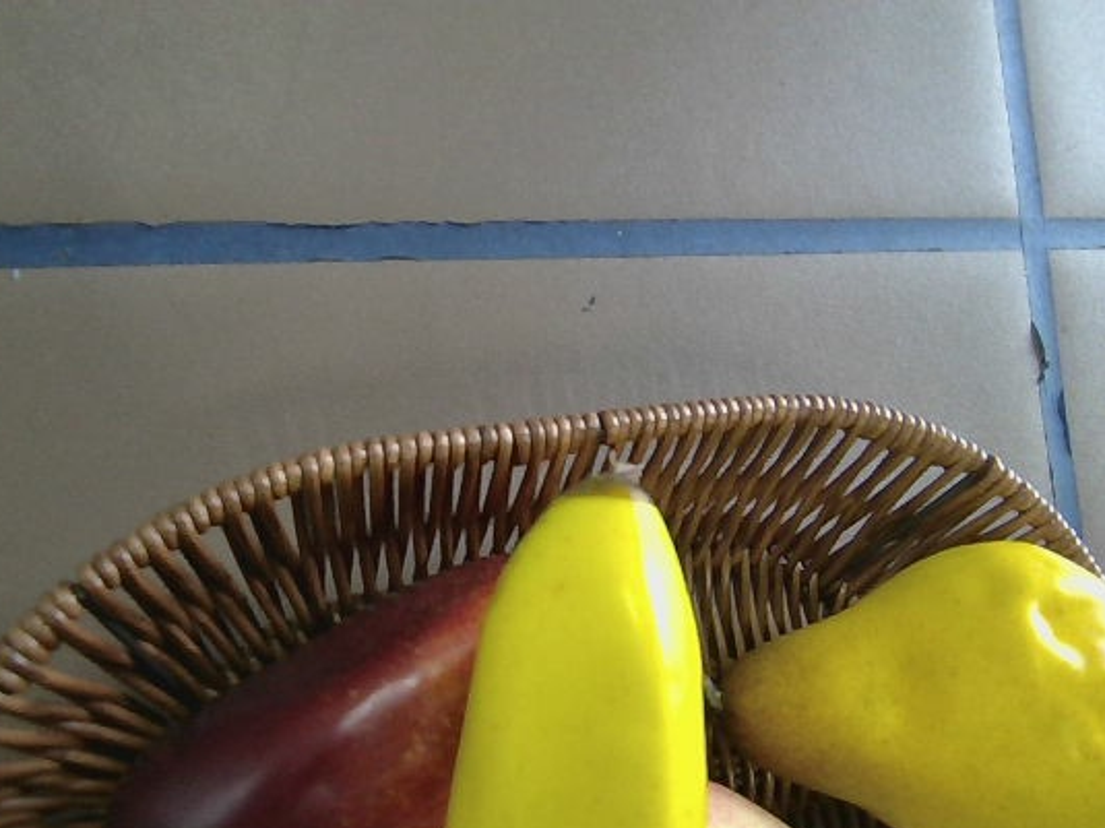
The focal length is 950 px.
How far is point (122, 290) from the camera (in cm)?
21.8
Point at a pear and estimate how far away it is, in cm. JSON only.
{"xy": [953, 703], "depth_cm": 20.1}
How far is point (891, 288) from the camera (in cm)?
28.5
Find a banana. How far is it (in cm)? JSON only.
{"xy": [577, 814], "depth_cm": 12.3}
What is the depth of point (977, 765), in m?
0.199
